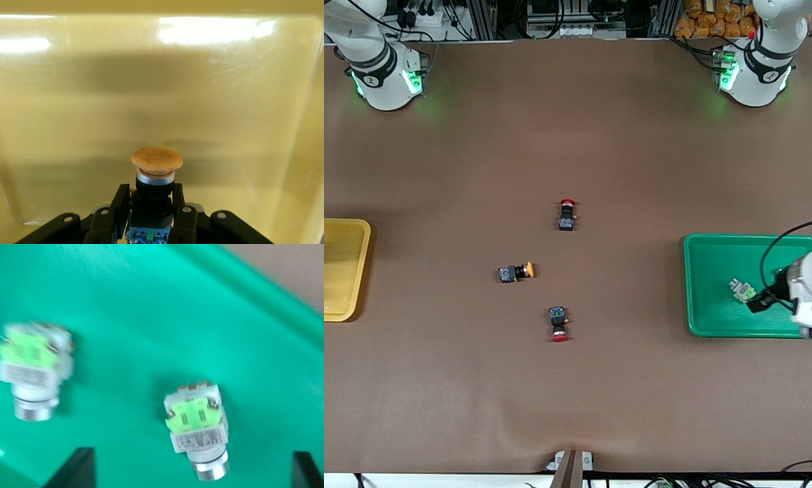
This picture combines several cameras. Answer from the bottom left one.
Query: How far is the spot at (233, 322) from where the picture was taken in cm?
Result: 24.3
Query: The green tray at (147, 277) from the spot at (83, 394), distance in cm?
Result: 9.9
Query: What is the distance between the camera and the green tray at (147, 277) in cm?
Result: 24.3
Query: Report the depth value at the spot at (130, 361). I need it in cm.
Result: 26.5
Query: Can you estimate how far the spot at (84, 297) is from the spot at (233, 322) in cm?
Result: 10.3
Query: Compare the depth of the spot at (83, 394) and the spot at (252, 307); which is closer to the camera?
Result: spot at (252, 307)
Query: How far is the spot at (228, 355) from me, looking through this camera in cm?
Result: 25.1
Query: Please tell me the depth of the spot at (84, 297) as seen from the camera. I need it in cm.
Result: 25.5
